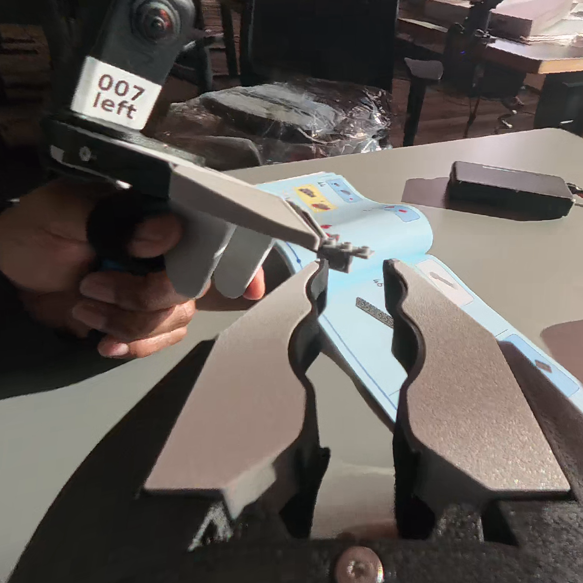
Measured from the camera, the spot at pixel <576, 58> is 95 centimetres away.
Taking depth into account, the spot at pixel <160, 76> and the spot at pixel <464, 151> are 41 centimetres apart.
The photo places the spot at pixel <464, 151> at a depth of 51 centimetres.
